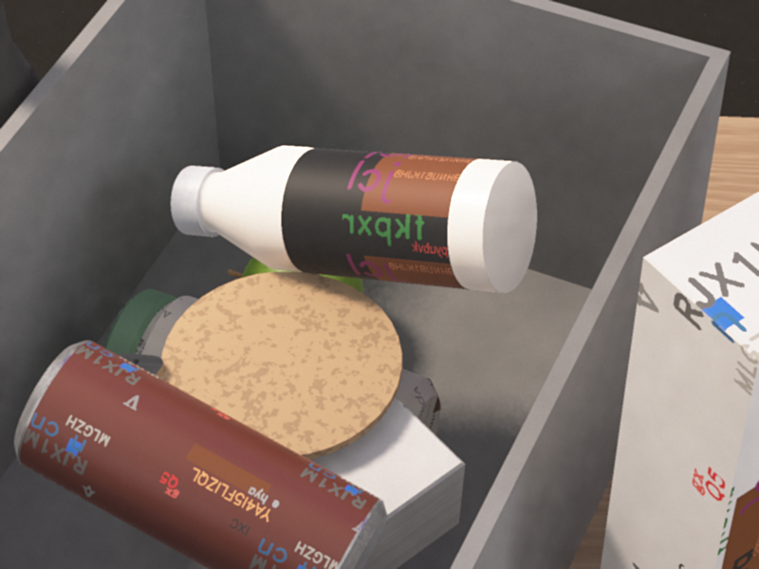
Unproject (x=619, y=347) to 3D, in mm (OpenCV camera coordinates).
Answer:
(98, 26, 824)

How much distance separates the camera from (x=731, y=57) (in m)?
1.420

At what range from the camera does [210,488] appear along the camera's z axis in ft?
2.359

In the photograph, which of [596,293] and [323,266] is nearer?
[596,293]

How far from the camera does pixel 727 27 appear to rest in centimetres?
140.0

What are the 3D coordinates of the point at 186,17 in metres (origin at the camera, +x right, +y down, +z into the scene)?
(-0.091, -0.126, 0.947)

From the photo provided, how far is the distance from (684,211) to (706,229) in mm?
249

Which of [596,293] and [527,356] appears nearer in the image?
[596,293]

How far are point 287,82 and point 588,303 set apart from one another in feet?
0.890

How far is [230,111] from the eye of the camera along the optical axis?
39.78 inches

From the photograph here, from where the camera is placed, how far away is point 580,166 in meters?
0.933

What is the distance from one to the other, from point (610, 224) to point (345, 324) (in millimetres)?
183

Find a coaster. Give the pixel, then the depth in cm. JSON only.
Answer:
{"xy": [288, 358], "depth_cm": 81.2}

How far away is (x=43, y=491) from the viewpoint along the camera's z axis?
2.980 ft

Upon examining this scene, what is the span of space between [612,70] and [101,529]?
0.305 m

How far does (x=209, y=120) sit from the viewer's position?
101.2 centimetres

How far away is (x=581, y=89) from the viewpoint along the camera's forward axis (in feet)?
2.948
